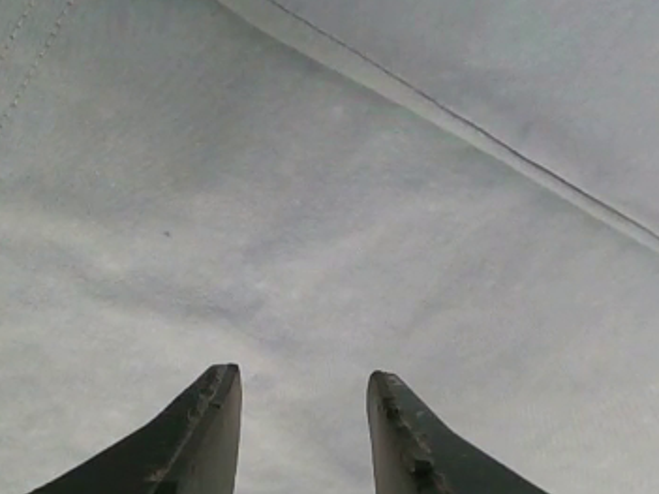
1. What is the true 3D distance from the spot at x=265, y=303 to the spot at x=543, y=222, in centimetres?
Just about 8.4 centimetres.
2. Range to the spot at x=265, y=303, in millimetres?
About 206 millimetres from the camera.
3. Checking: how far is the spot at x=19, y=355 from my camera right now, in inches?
Approximately 7.6 inches.
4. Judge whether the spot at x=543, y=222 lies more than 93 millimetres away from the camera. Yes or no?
Yes.
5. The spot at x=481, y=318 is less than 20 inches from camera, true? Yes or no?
Yes.
